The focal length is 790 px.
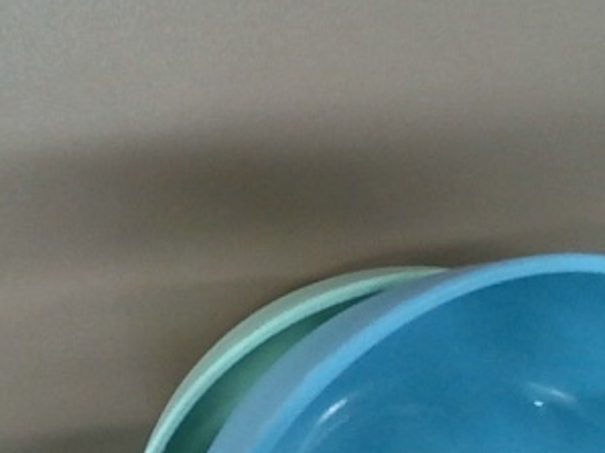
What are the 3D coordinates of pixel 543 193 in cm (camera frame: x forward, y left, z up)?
(22.5, -6.6, 0.9)

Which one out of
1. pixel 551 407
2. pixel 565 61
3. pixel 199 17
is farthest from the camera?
pixel 565 61

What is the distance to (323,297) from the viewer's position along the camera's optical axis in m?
0.180

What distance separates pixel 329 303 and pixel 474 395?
0.122 ft

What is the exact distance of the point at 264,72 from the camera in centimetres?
20.0

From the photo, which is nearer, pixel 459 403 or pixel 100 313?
pixel 459 403

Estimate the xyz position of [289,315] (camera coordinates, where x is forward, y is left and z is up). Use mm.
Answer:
(175, 3, -20)

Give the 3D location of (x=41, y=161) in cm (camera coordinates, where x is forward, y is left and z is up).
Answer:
(19.2, 6.5, 1.6)

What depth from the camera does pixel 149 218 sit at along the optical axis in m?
0.201

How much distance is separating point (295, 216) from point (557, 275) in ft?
0.258

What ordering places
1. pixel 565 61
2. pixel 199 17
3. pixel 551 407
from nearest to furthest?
pixel 551 407 < pixel 199 17 < pixel 565 61

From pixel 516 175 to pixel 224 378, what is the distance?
101 mm

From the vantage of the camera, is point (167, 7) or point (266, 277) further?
point (266, 277)

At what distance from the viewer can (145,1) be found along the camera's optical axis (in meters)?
0.189

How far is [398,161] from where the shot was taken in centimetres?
21.3

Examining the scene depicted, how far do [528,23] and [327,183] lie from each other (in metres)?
0.066

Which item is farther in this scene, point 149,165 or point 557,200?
point 557,200

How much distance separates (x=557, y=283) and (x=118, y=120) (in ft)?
0.357

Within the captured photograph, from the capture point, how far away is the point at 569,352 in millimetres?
163

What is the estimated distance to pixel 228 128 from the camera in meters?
0.200

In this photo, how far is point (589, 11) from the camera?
216 mm

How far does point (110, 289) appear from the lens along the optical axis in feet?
0.665

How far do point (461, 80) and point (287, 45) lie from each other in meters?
0.047
